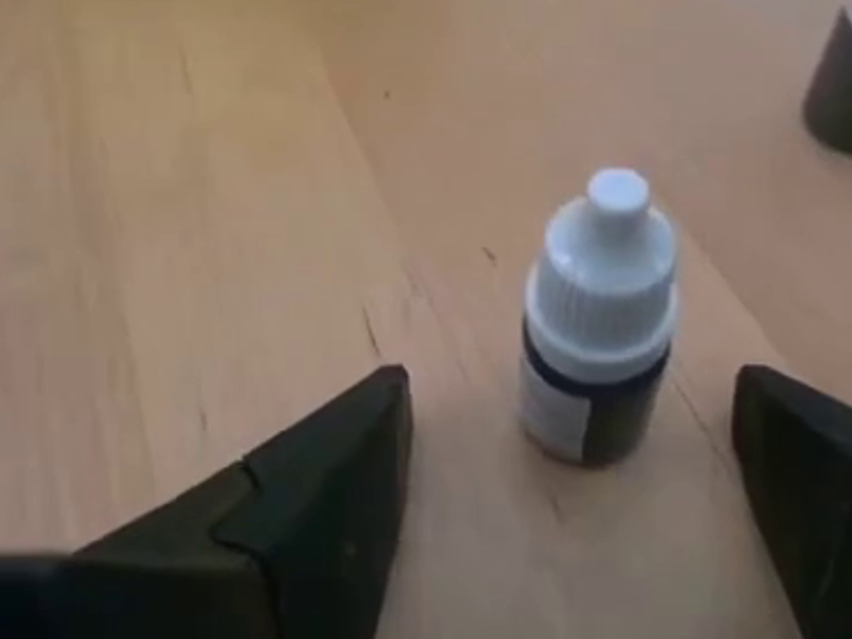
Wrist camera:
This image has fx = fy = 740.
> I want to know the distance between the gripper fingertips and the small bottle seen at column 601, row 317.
3.8 cm
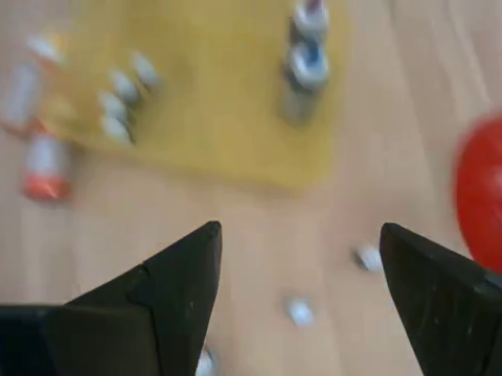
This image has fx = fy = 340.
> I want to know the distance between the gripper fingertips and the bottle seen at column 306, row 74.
20.9 cm
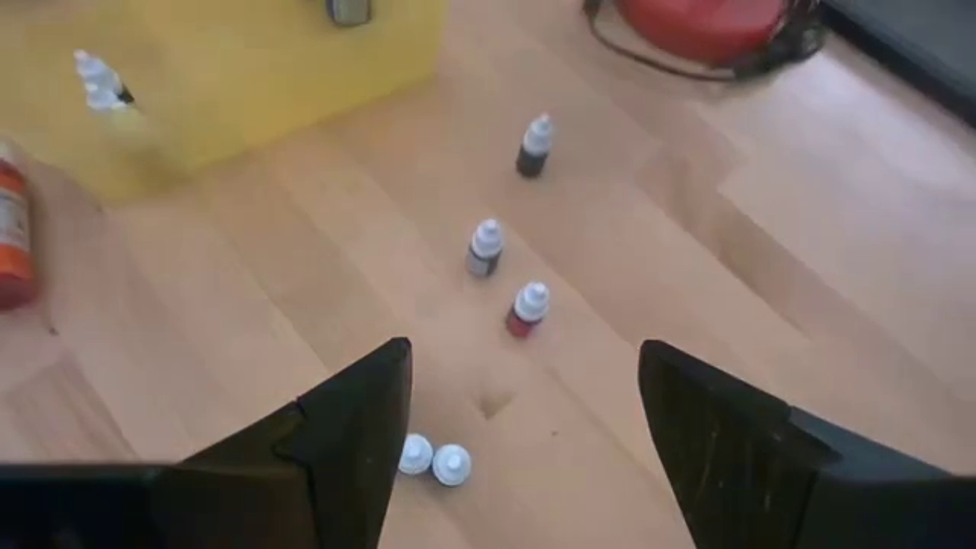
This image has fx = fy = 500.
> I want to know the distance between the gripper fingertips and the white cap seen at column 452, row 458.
13.0 cm
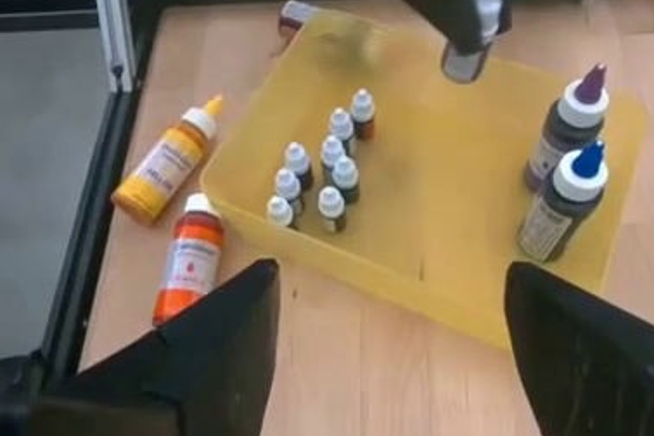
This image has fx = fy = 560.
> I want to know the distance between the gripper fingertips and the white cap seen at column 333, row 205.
27.5 cm
